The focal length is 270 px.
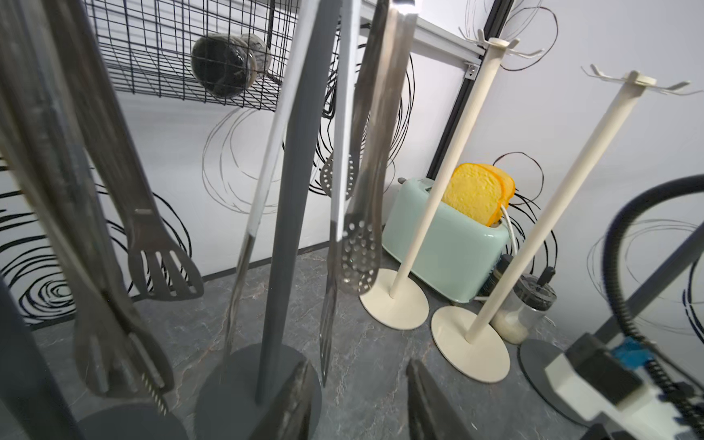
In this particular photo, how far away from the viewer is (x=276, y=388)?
13.48 inches

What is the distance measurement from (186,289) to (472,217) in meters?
0.461

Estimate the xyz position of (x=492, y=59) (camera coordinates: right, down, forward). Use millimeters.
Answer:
(167, -178, 314)

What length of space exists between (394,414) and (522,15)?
0.756 m

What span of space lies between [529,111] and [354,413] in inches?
25.52

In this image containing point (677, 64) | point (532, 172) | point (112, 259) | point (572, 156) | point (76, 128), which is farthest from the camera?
point (532, 172)

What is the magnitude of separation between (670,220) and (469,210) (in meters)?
0.336

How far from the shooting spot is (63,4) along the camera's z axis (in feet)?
0.304

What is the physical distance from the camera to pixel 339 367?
15.23 inches

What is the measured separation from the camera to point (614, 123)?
0.929ft

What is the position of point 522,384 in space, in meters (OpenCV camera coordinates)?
(0.275, 0.248, 0.435)

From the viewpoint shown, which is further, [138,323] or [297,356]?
[297,356]

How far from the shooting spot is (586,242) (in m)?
0.550

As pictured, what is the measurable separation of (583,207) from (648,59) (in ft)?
0.838

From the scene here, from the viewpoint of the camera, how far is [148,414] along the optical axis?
293 mm

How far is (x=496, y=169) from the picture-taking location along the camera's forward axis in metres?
0.509

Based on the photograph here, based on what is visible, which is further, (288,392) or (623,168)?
(623,168)

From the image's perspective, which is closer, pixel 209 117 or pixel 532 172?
pixel 209 117

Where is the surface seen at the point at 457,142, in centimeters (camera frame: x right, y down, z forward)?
(14.4, -9.9, 36.5)

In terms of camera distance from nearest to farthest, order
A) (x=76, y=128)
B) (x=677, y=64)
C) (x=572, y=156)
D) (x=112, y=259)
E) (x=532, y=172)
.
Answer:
(x=76, y=128) < (x=112, y=259) < (x=677, y=64) < (x=572, y=156) < (x=532, y=172)

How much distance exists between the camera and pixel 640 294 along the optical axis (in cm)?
35.9

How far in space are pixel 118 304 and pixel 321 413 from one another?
0.941 ft

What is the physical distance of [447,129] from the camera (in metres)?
0.713
